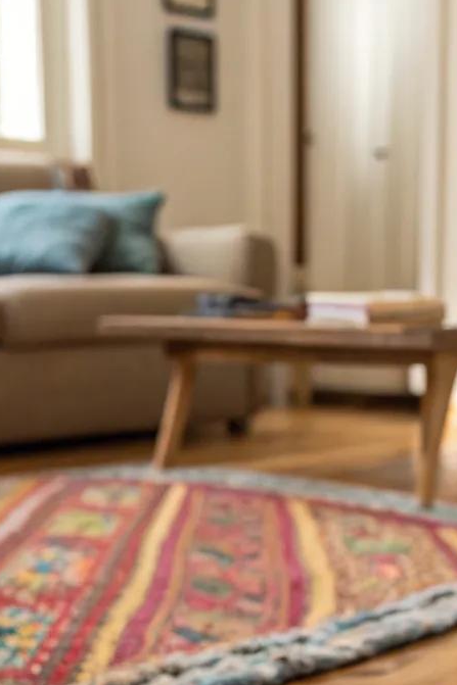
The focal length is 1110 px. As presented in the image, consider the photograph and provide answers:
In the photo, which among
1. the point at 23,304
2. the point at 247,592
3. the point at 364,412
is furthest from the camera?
the point at 364,412

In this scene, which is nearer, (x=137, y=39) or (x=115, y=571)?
(x=115, y=571)

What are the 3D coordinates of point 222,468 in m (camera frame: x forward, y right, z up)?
(2.47, -0.01, -0.28)

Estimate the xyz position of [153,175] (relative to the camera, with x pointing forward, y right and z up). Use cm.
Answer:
(405, -26, 59)

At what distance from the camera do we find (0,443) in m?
2.69

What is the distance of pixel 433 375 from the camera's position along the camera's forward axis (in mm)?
1864

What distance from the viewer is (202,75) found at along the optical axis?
4173 mm

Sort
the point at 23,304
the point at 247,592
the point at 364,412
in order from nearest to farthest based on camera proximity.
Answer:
1. the point at 247,592
2. the point at 23,304
3. the point at 364,412

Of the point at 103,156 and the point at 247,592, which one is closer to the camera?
the point at 247,592

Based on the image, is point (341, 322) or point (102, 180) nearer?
point (341, 322)

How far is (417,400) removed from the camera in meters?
4.02

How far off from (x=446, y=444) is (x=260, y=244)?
80 centimetres

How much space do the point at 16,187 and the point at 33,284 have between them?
0.77 m

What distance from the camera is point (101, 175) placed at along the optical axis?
3.88m

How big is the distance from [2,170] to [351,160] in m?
1.63

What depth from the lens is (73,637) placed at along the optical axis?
3.94 feet

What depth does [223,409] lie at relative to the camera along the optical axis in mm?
3031

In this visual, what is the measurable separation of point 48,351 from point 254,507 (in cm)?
94

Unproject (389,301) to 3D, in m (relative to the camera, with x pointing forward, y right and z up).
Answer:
(2.01, 0.29, 0.07)

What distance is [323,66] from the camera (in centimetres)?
449

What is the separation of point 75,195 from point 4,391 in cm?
76

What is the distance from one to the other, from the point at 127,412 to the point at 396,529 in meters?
1.24

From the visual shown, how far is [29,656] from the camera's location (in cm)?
114
